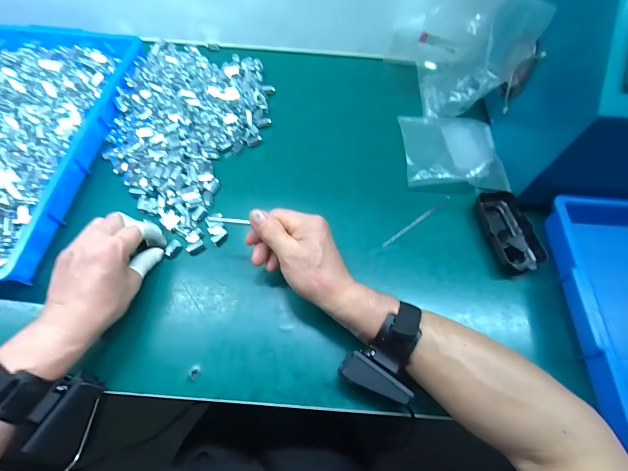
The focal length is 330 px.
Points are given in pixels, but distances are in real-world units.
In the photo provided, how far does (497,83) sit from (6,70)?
2.359 feet

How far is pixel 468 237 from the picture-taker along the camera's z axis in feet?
1.426

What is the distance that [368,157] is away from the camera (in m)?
0.494

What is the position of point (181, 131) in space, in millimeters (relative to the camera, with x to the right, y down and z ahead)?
(-192, -152, 478)

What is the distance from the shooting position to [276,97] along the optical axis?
21.51 inches

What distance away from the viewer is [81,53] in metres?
0.530

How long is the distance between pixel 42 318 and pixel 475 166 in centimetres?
51.4

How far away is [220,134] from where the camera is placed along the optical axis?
484 mm

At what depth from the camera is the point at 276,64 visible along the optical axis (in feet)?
1.884

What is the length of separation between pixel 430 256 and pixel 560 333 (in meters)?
0.167

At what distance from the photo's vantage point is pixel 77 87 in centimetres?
48.5

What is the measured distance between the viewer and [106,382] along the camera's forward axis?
1.101ft

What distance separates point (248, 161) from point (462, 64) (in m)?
0.378

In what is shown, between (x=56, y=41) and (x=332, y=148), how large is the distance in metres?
0.497

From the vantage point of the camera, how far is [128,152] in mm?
468

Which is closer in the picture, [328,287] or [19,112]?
[328,287]

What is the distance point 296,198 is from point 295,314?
16.6cm

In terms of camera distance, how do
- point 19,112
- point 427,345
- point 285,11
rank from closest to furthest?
1. point 427,345
2. point 19,112
3. point 285,11

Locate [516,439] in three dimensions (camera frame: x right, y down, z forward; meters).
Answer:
(0.167, 0.168, 0.270)

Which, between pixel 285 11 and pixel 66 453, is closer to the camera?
pixel 285 11

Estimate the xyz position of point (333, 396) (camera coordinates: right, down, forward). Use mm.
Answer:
(20, 169, 345)

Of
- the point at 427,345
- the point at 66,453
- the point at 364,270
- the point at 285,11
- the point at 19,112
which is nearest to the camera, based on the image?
the point at 427,345

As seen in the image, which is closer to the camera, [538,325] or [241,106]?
[538,325]
